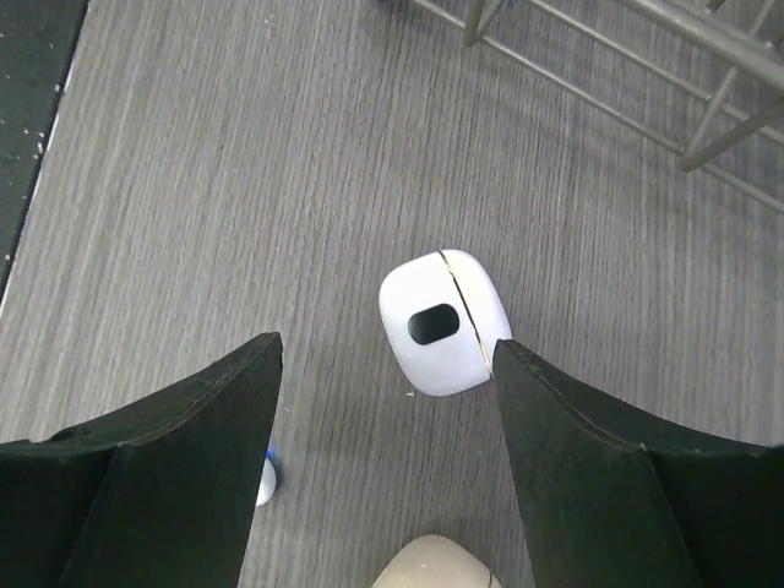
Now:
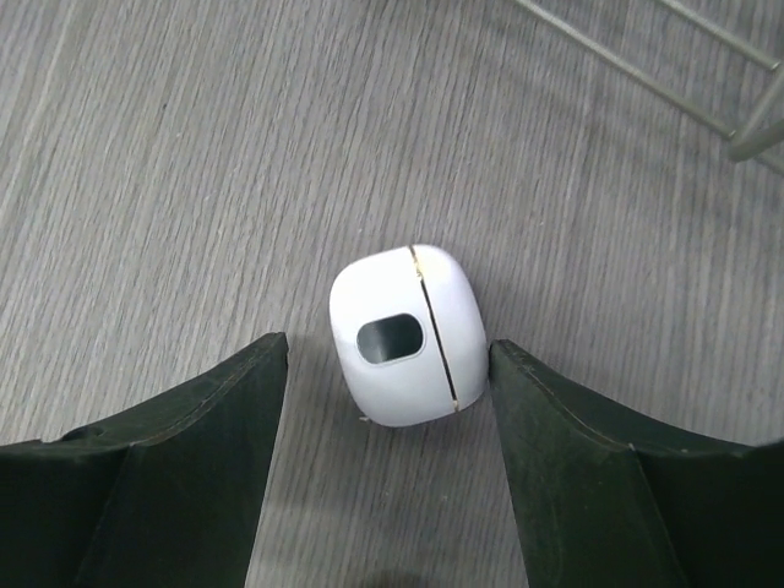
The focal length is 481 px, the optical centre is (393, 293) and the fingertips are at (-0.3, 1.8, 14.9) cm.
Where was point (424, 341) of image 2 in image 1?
[461, 325]
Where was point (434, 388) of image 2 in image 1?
[468, 363]
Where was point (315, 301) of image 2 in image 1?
[362, 301]
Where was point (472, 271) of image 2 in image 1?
[487, 268]
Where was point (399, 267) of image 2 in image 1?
[435, 268]
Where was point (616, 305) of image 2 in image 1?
[604, 288]
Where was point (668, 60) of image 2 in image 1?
[628, 90]
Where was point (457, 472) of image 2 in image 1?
[488, 431]
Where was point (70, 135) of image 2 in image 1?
[143, 176]
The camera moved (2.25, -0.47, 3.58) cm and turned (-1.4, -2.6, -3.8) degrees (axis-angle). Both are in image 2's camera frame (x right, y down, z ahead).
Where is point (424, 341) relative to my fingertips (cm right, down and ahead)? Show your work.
Match in image 1: (461, 325)
Lens distortion: small
With the camera's turn undone = (461, 325) rotated by (1.4, 2.6, 3.8) degrees = (481, 319)
Disparity in x = 481 − 424 = 57 px
Pixels from centre = 481 − 393 = 88 px
Depth = (focal length × move right − pixels from centre × move ahead) ÷ disparity = (481 × 2.25 − 88 × 3.58) ÷ 57 = (1082.25 − 315.04) ÷ 57 = 767.21 ÷ 57 = 13.5 cm
Right of the camera = (x − centre x) × depth ÷ focal length = (424 − 393) × 13.5 ÷ 481 = 0.9 cm
Down from the camera = (y − centre y) × depth ÷ focal length = (341 − 293) × 13.5 ÷ 481 = 1.3 cm
From the fingertips = (right, down, depth) − fingertips = (0.9, 1.3, 13.5) − (-0.3, 1.8, 14.9) = (1.2, -0.5, -1.4) cm
Between the fingers? maybe
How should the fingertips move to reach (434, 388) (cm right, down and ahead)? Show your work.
Match in image 1: (468, 363)
Lens distortion: small
With the camera's turn undone = (468, 363) rotated by (1.4, 2.6, 3.8) degrees = (486, 357)
Disparity in x = 486 − 434 = 52 px
Pixels from centre = 486 − 393 = 93 px
Depth = (focal length × move right − pixels from centre × move ahead) ÷ disparity = (481 × 2.25 − 93 × 3.58) ÷ 52 = (1082.25 − 332.94) ÷ 52 = 749.31 ÷ 52 = 14.4 cm
Right of the camera = (x − centre x) × depth ÷ focal length = (434 − 393) × 14.4 ÷ 481 = 1.2 cm
Down from the camera = (y − centre y) × depth ÷ focal length = (388 − 293) × 14.4 ÷ 481 = 2.8 cm
From the fingertips = (right, down, depth) − fingertips = (1.2, 2.8, 14.4) − (-0.3, 1.8, 14.9) = (1.5, 1.0, -0.5) cm
Between the fingers? yes
